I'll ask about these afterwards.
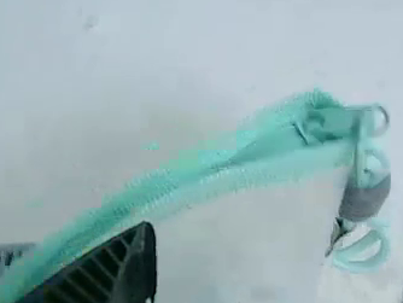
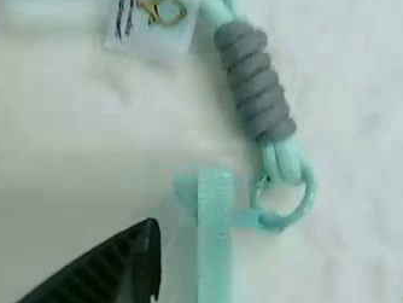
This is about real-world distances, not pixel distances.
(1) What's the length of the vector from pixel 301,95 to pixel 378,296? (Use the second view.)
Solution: 76 mm or so.
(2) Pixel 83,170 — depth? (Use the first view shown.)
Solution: It's about 423 mm away.
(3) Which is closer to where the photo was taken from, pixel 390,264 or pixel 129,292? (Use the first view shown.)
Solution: Pixel 129,292, by the look of it.
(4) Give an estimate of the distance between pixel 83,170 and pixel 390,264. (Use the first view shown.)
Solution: It comes to 232 mm.
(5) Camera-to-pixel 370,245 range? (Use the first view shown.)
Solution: 357 mm or so.
